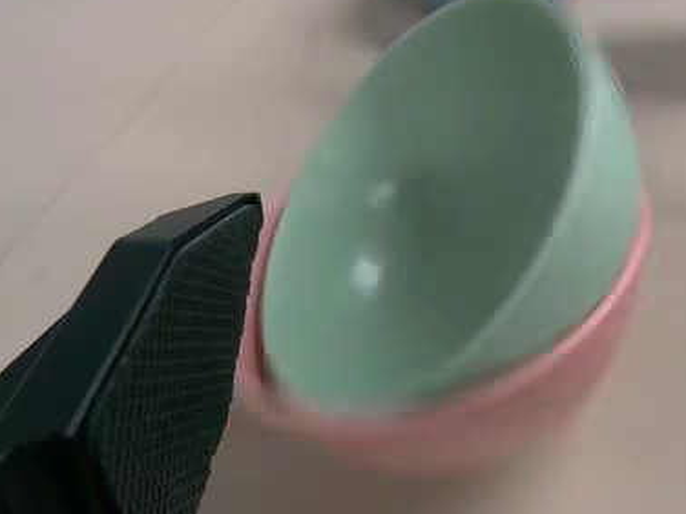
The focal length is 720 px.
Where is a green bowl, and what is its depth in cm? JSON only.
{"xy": [458, 226], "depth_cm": 24.0}
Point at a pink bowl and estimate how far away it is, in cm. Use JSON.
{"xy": [469, 431], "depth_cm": 16.3}
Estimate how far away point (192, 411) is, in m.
0.074
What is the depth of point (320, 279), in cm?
23.7
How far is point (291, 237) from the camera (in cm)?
24.2
